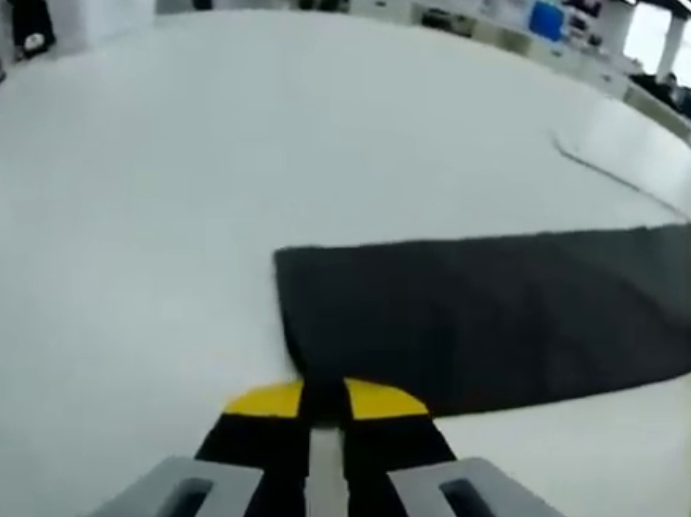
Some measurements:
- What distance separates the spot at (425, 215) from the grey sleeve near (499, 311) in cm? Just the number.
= 7.4
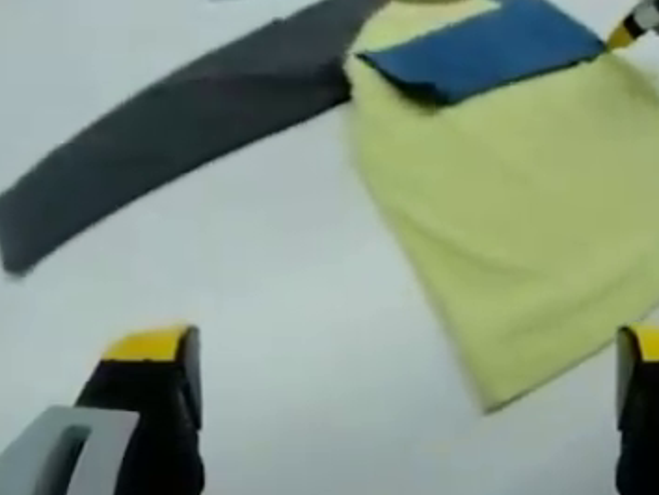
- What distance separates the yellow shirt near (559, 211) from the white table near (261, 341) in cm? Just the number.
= 19.6
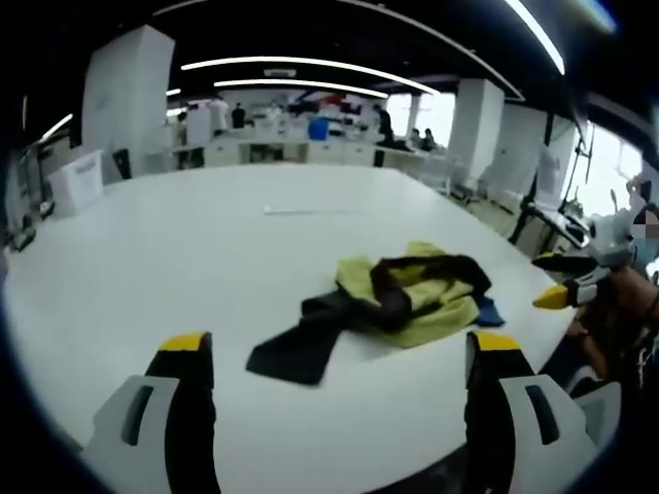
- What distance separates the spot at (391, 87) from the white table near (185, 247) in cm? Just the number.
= 685.9
